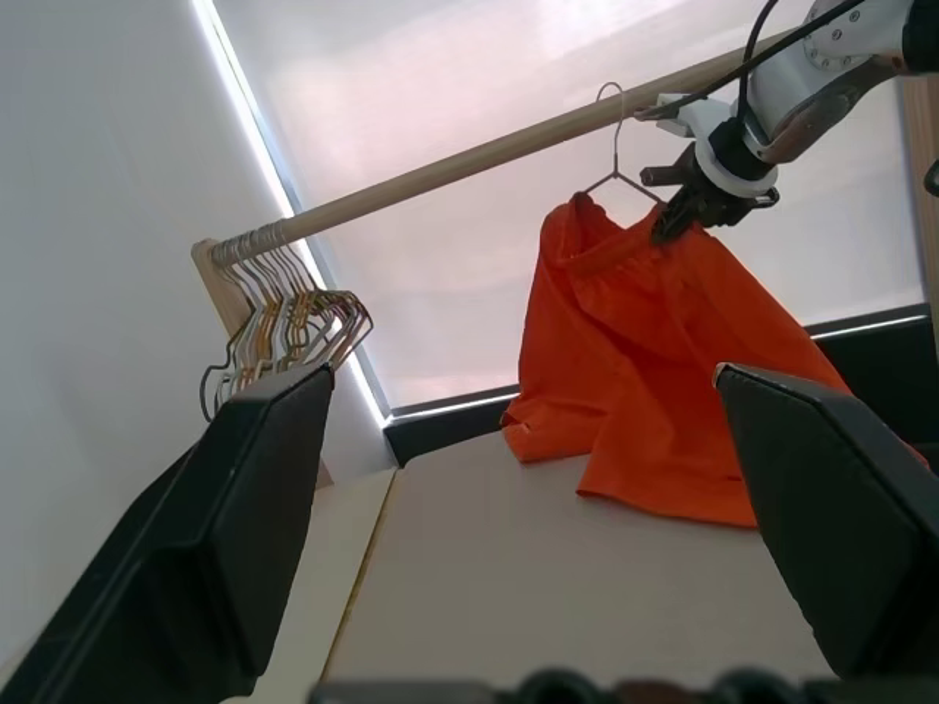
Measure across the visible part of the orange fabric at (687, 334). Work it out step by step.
Physical size ≈ 24.2 cm
Edge pixels: (642, 508), (713, 238)
Size in the image = sqrt((713 - 642)^2 + (508 - 238)^2) = 279 px
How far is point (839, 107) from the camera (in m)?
0.374
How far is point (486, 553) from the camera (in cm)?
48.1
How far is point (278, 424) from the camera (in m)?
0.078
